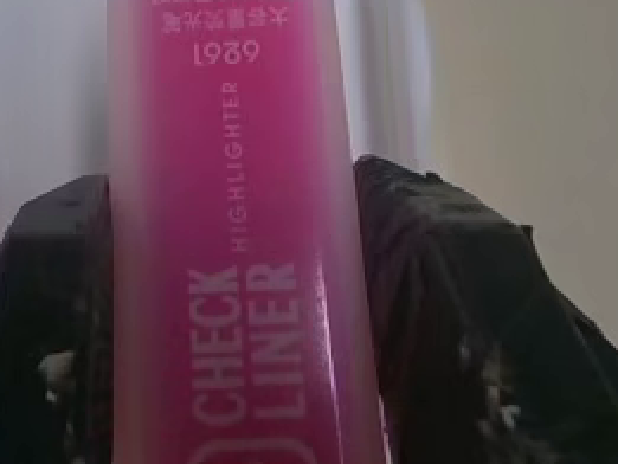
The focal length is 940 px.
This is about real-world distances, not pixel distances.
What's the distance between the spot at [31, 218] and the spot at [282, 285]?
=> Roughly 2.5 centimeters
Depth reading at the spot at [261, 211]?
=> Roughly 9.1 centimeters
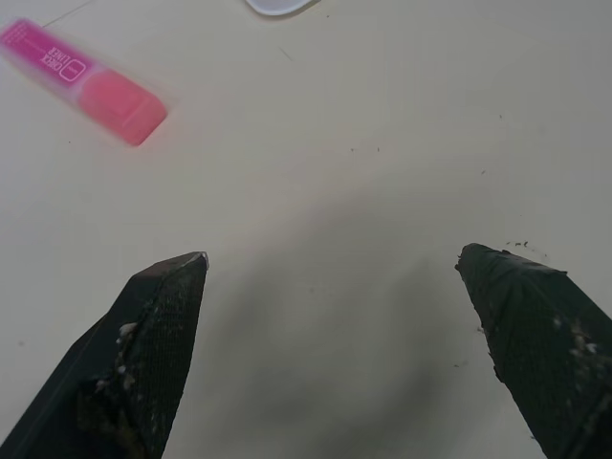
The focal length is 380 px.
What's the distance between the spot at [163, 264] and the spot at [355, 332]?
=> Roughly 7.6 centimeters
Depth reading at the spot at [573, 396]?
=> Roughly 6.2 centimeters
